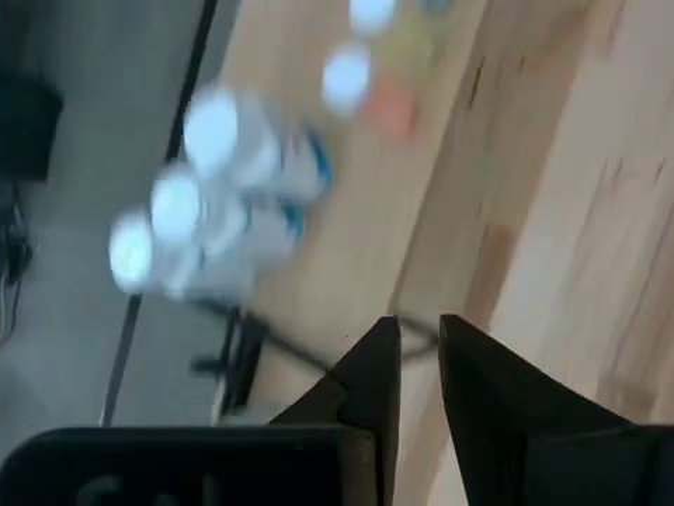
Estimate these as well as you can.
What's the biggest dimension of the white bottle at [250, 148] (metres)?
~0.091 m
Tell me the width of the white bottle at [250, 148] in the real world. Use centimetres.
~4.6 cm
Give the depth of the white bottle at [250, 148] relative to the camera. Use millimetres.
~238 mm
